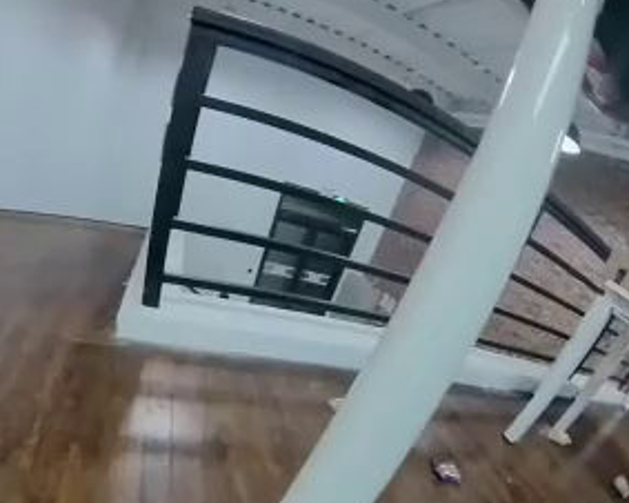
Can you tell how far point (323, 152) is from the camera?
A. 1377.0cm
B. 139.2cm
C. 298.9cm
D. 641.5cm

D

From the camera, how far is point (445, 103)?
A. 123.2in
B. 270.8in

B

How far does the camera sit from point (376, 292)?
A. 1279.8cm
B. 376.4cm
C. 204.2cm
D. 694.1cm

D

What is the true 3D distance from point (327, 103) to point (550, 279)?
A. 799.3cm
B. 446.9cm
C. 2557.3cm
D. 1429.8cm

B

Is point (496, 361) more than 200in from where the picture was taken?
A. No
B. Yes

A

